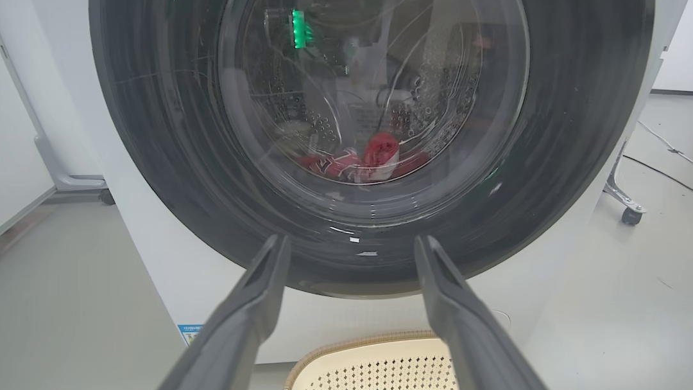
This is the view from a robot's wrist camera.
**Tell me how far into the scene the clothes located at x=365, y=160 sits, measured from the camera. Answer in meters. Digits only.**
0.426

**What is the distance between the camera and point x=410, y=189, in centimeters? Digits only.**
38.1

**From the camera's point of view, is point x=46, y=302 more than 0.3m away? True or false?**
True

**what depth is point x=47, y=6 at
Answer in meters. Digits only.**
0.235

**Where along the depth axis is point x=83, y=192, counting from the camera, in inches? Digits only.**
37.7

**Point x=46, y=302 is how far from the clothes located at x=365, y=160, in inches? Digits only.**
29.4

